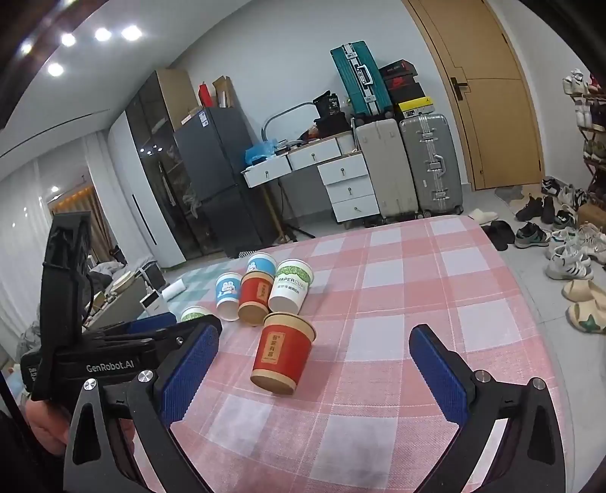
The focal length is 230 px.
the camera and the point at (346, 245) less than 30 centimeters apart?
No.
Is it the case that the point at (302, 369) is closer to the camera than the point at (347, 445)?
No.
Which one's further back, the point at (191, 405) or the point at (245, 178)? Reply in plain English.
Between the point at (191, 405) and the point at (245, 178), the more distant from the lens is the point at (245, 178).
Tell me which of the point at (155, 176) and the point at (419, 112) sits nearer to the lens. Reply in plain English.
Weighing the point at (155, 176) against the point at (419, 112) for camera distance, the nearer is the point at (419, 112).
